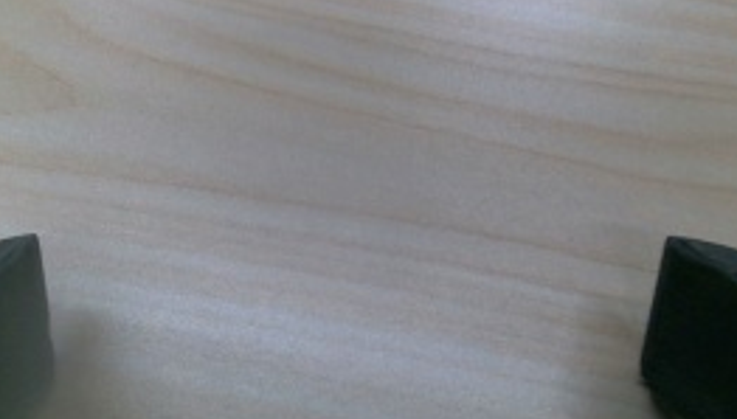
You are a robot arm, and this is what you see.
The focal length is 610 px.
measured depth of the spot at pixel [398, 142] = 12.0 cm
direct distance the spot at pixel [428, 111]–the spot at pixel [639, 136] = 4.1 cm
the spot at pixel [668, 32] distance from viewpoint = 14.0 cm
